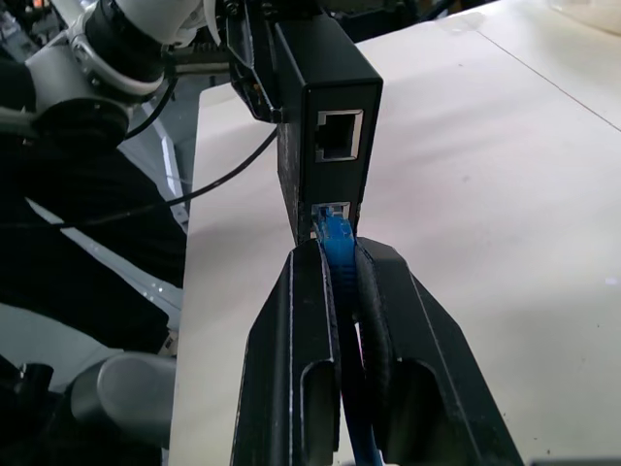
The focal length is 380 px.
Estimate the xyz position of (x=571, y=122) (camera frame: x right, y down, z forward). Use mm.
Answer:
(231, -95, 330)

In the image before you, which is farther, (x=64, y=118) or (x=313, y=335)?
(x=64, y=118)

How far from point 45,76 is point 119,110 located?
0.146ft

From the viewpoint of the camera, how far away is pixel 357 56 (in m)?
0.097

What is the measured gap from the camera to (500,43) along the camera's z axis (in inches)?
17.51

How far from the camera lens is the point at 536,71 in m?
0.392

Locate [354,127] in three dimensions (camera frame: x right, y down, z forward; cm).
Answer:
(1.2, -2.6, 9.5)

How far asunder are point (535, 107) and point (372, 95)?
0.345 meters

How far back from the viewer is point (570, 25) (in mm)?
426

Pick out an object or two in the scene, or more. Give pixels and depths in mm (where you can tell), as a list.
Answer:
- box [326, 126]: 94 mm
- blue Ethernet cable [334, 239]

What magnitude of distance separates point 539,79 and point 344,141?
0.388 metres

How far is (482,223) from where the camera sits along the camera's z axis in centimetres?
27.5

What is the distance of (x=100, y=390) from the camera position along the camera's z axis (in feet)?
1.188

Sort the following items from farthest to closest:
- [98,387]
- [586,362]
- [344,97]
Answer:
1. [98,387]
2. [586,362]
3. [344,97]

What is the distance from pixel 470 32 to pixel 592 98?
0.203m

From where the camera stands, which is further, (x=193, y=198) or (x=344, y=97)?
(x=193, y=198)

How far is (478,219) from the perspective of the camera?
0.912ft

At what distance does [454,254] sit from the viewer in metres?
0.263
